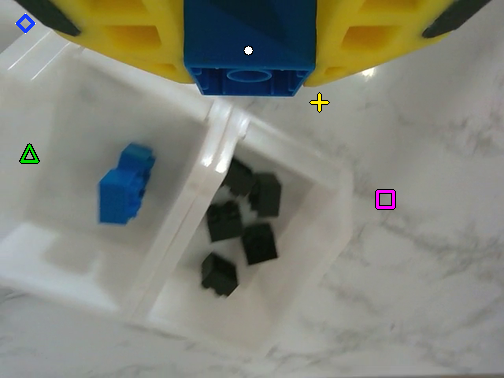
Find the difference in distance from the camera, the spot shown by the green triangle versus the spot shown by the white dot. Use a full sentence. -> The depth gap between the spot shown by the white dot and the farther spot shown by the green triangle is 0.136 m.
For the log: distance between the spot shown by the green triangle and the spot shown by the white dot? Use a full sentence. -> As the crow flies, the spot shown by the green triangle to the spot shown by the white dot is 0.203 m.
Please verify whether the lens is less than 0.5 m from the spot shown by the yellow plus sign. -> yes
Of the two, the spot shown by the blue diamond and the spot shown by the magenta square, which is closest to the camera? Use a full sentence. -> In the depth comparison of the spot shown by the blue diamond and the spot shown by the magenta square, the closer one is the spot shown by the blue diamond.
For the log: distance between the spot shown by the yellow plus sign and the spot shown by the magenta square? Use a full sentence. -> From the spot shown by the yellow plus sign to the spot shown by the magenta square it is 0.129 m.
